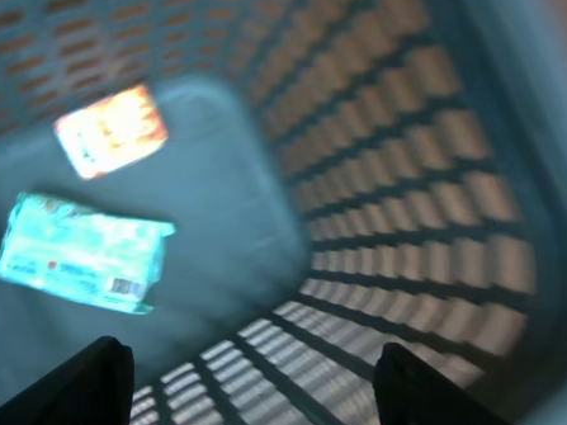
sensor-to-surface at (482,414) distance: 0.064 metres
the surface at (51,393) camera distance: 0.063 metres
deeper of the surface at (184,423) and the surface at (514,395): the surface at (184,423)
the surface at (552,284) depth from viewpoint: 0.192 metres
